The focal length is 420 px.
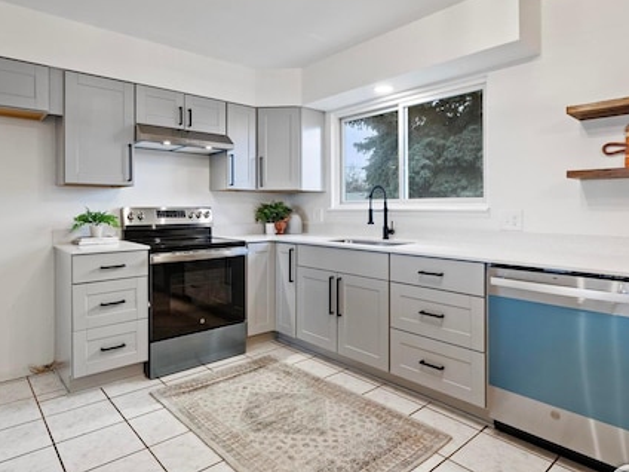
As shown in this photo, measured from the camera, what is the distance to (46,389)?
8.94 feet

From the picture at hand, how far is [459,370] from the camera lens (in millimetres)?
2339

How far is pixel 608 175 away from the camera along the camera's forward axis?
2.17m

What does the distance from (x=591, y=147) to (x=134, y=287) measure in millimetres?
2893

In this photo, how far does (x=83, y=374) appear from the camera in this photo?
2631 mm

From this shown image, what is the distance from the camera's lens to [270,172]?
3792 millimetres

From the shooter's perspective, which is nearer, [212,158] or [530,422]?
[530,422]

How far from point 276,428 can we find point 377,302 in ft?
3.21

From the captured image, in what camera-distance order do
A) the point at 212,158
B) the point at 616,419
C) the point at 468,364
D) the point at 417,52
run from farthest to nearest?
the point at 212,158 > the point at 417,52 > the point at 468,364 > the point at 616,419

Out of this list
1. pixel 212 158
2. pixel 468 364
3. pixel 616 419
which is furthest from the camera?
pixel 212 158

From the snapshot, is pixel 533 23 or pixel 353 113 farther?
pixel 353 113

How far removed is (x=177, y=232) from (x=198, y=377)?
1.25m

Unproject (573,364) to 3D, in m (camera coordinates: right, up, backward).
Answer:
(1.17, -0.58, -1.94)

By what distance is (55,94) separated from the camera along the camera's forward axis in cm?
274

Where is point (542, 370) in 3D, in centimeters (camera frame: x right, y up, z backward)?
(108, -64, -204)

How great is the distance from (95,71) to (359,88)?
1.90 metres

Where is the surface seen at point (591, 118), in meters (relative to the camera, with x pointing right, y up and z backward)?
(1.52, 0.65, -2.31)

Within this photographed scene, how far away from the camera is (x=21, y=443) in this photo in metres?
2.10

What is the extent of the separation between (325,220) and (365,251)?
4.02 feet

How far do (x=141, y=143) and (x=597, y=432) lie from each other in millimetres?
3152

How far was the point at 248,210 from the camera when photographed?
159 inches

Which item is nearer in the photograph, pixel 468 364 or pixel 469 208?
pixel 468 364

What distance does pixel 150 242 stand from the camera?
316 cm
